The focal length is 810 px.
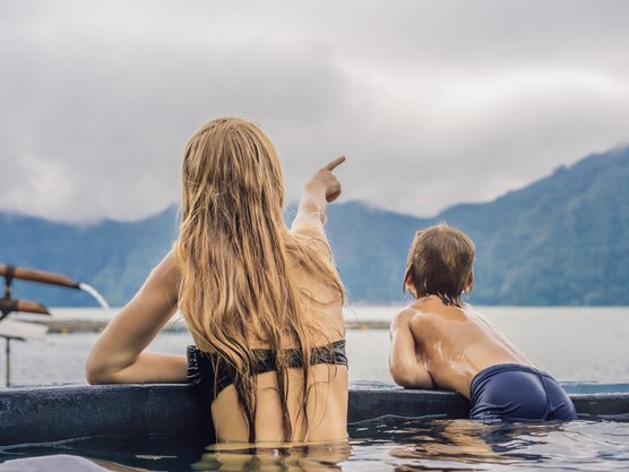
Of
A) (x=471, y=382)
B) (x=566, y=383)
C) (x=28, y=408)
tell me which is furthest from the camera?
(x=566, y=383)

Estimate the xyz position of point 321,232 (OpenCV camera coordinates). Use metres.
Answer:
(0.03, -0.02, 3.75)

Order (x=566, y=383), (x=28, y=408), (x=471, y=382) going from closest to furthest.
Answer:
(x=28, y=408) < (x=471, y=382) < (x=566, y=383)

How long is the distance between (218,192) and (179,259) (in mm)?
307

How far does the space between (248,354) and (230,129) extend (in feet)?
2.95

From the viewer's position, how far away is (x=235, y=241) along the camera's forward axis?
317 centimetres

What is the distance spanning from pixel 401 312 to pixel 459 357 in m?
0.47

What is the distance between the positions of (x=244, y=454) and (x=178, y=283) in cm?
72

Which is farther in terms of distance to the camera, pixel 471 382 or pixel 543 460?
pixel 471 382

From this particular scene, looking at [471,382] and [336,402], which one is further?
[471,382]

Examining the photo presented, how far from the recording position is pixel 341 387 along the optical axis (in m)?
3.37

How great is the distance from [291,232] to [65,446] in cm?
140

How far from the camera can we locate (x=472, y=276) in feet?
16.9

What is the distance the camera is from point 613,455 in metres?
3.38

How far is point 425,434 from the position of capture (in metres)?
4.05

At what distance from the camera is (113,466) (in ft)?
8.99

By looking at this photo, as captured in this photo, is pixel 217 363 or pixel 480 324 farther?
pixel 480 324

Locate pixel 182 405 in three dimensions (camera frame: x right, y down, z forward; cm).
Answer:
(-63, 80, 386)

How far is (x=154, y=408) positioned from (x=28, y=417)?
560mm

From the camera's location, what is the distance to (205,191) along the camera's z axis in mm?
3219

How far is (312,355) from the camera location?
10.7 ft

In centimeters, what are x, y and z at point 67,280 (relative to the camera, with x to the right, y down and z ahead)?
(-240, 43, 792)

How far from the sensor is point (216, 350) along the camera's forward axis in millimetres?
3137
